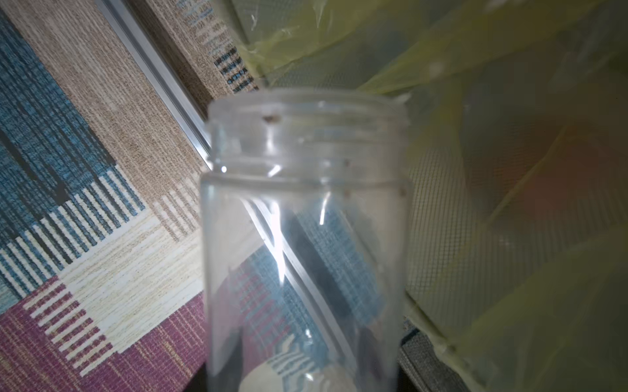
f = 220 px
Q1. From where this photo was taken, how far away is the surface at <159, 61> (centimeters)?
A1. Approximately 27.4 centimeters.

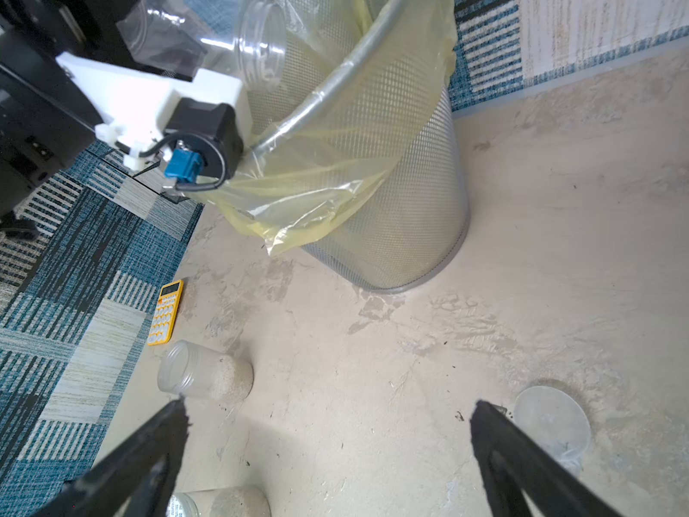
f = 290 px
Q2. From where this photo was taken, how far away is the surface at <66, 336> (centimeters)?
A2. Approximately 62.0 centimeters.

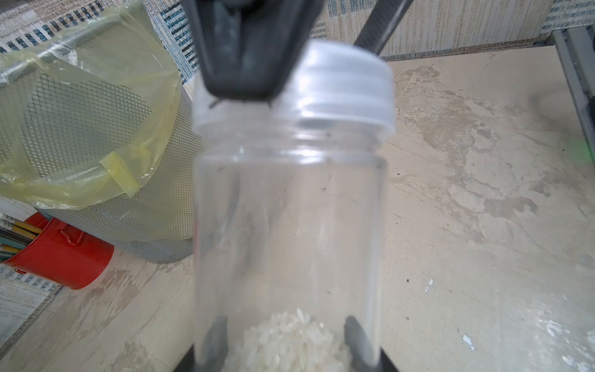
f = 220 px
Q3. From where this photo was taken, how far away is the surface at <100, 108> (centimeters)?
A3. Approximately 19.1 centimeters.

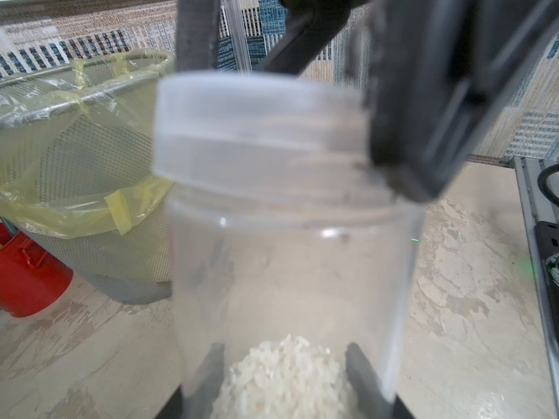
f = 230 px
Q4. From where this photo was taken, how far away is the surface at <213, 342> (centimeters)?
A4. Approximately 17.0 centimeters.

